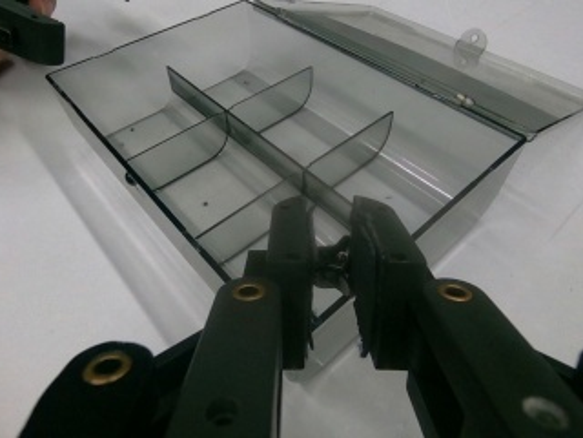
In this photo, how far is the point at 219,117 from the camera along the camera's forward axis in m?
0.203

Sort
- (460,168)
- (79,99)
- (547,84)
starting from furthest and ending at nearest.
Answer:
(547,84) → (79,99) → (460,168)

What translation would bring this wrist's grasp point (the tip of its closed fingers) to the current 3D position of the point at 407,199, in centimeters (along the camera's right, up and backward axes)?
(4.6, 1.6, -7.9)

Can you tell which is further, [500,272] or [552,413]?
[500,272]

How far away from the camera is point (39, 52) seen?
194 millimetres

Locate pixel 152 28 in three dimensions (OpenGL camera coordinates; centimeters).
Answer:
(-11.1, 15.2, -31.6)

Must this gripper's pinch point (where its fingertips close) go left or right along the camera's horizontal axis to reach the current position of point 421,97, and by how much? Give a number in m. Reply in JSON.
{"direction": "right", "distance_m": 0.048}

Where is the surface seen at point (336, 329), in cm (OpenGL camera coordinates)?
(1.2, -2.9, -10.3)

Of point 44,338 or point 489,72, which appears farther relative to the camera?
point 489,72

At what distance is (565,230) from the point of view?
177 mm

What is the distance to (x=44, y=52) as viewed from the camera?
0.194 metres

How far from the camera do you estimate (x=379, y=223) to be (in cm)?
8.7

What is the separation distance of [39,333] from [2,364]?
0.015 m

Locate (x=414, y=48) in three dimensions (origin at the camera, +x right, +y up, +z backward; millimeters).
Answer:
(88, 122, -282)

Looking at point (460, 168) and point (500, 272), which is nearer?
point (500, 272)

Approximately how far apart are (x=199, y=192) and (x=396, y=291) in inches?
5.67

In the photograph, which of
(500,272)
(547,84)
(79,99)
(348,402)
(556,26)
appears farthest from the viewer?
(556,26)

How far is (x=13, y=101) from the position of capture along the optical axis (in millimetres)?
259

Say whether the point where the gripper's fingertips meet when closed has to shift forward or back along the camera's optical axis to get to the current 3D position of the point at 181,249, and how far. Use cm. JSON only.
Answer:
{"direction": "forward", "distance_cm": 4.0}

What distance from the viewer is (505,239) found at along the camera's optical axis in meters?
0.175

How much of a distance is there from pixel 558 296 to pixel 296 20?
0.187 m

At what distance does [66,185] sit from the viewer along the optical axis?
20.8cm

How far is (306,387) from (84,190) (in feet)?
0.490

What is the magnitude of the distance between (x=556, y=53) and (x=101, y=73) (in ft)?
0.972

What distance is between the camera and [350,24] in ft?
1.018

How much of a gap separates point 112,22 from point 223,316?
1.127 feet

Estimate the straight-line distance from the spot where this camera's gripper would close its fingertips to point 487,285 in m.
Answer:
0.088
